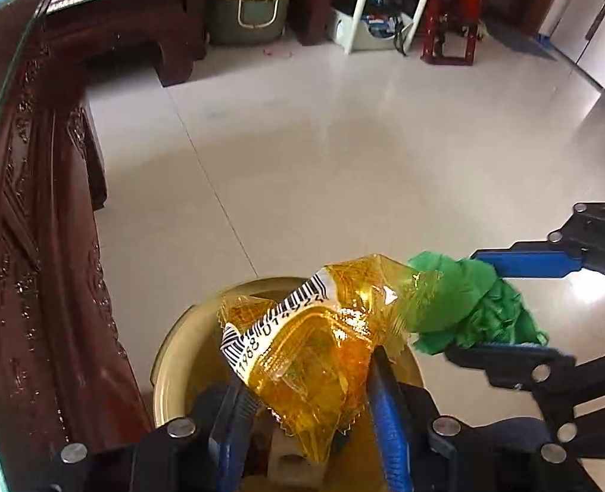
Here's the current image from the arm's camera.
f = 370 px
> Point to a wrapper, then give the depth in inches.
(311, 352), 4.3 inches
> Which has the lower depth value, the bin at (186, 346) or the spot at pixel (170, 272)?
The bin at (186, 346)
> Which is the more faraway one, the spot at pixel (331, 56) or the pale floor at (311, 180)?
The spot at pixel (331, 56)
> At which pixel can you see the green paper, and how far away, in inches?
(471, 308), 5.9 inches
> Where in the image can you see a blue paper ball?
Not visible
